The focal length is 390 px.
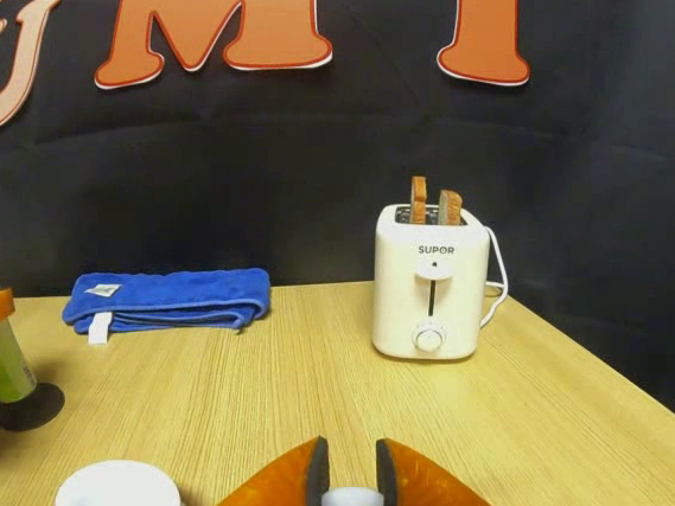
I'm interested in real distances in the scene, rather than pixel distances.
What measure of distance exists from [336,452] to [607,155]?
70.6 centimetres

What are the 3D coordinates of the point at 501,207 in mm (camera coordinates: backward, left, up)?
(-642, -295, 97)

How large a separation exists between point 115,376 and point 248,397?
180 millimetres

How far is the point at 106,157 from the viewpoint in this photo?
0.539 meters

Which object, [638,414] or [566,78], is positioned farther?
[566,78]

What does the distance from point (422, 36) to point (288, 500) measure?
649 millimetres

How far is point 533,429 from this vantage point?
276 mm

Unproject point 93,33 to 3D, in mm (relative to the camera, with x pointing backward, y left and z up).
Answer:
(-436, 411, 432)

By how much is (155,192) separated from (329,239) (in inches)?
12.32

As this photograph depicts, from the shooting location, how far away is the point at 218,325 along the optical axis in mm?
537

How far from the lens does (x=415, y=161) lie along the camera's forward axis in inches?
23.68

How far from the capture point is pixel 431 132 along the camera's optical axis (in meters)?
0.580

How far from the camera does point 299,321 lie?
55.8 centimetres

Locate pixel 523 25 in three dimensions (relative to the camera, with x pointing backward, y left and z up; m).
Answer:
(-0.486, -0.313, 0.455)

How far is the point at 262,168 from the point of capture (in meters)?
0.590

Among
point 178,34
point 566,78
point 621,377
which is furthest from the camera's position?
point 566,78

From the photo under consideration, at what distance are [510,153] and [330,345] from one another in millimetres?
473

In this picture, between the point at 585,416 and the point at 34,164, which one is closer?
the point at 585,416

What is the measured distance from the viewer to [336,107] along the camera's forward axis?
555mm

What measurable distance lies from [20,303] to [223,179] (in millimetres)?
555

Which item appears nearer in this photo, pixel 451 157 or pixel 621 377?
pixel 621 377

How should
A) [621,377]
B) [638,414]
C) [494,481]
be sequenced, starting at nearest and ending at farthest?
[494,481]
[638,414]
[621,377]

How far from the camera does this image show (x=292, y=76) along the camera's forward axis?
52.6 centimetres
